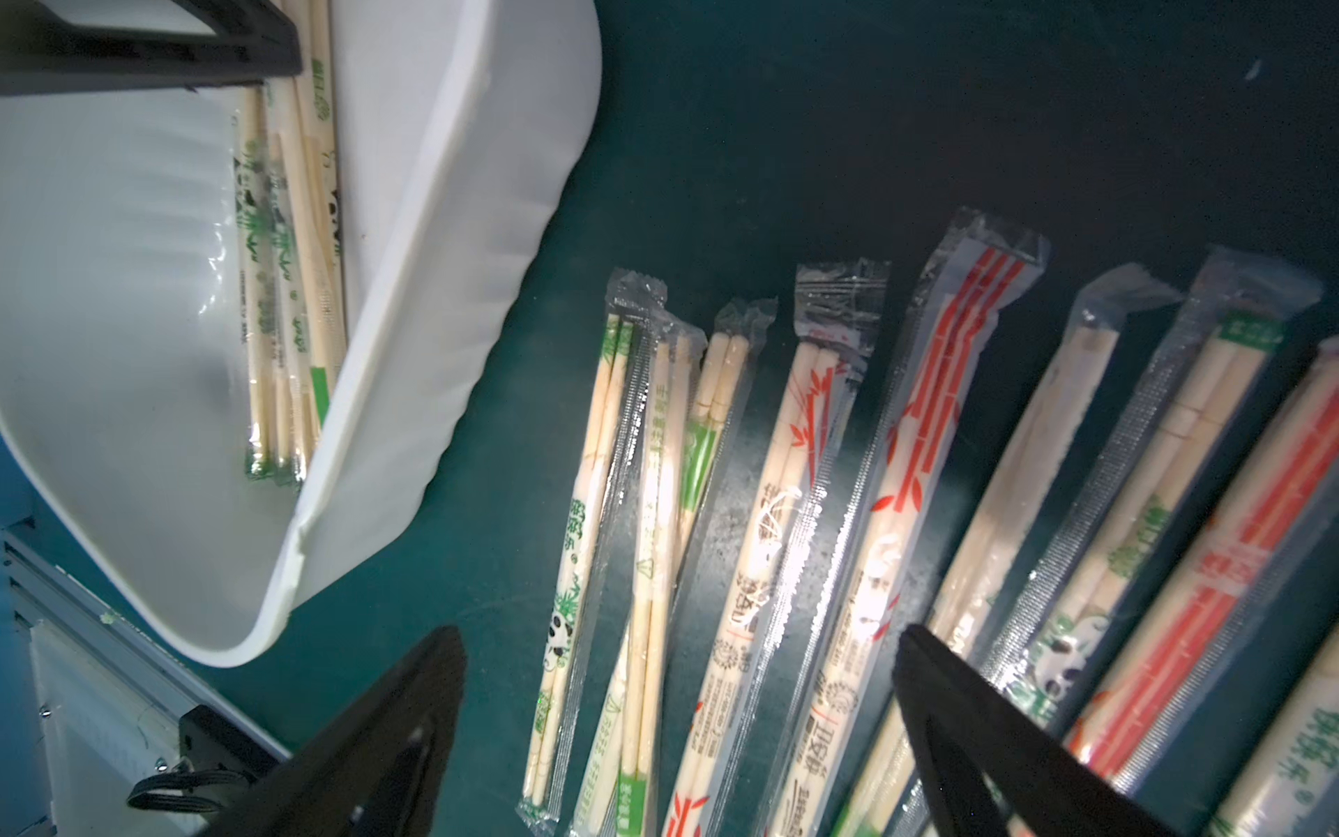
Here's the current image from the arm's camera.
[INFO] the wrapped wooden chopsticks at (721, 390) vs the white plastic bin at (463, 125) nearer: white plastic bin
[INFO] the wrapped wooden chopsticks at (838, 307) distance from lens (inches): 5.0
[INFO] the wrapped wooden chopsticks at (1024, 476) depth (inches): 4.6
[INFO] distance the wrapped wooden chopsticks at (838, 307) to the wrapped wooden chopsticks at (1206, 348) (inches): 3.1
